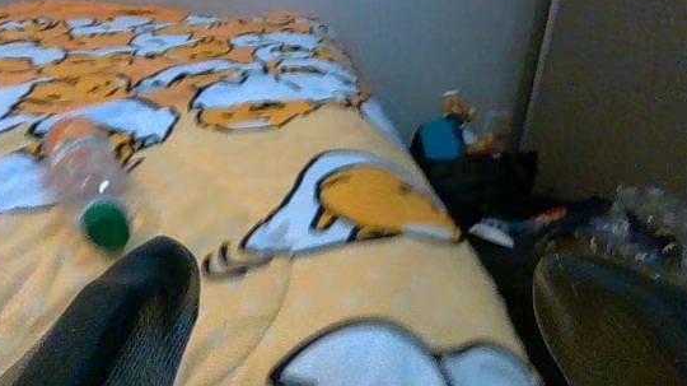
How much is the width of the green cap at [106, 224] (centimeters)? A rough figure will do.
about 3 cm
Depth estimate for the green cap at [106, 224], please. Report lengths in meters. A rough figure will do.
about 0.32 m
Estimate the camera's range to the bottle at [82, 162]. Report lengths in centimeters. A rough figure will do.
about 38 cm
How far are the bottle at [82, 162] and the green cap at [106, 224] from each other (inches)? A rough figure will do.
about 3 in
